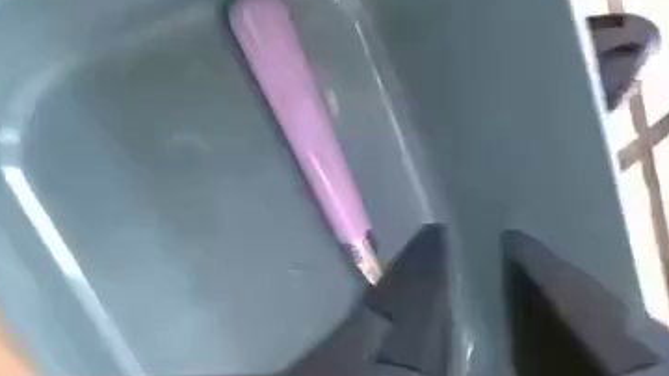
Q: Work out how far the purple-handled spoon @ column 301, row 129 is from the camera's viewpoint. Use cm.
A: Looks like 19.1 centimetres.
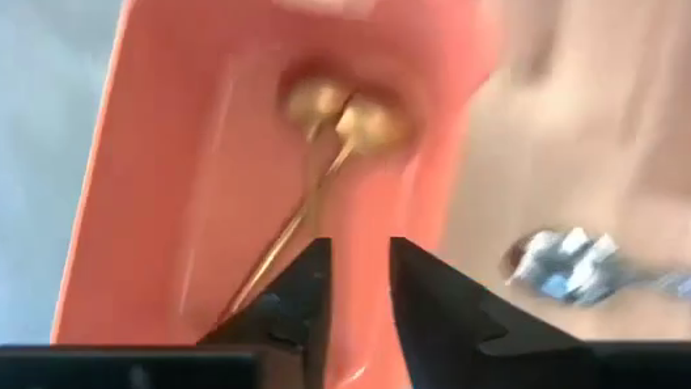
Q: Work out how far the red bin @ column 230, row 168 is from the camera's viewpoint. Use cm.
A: Looks like 22.6 centimetres.
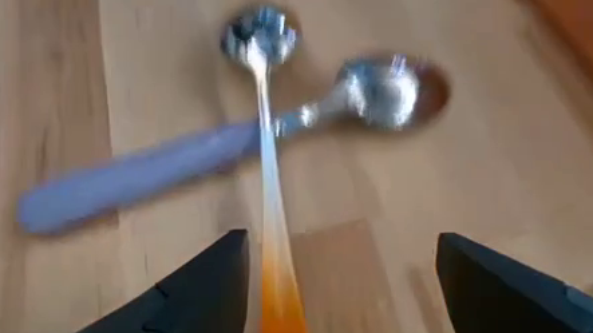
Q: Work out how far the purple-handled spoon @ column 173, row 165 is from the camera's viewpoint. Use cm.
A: Looks like 15.2 centimetres.
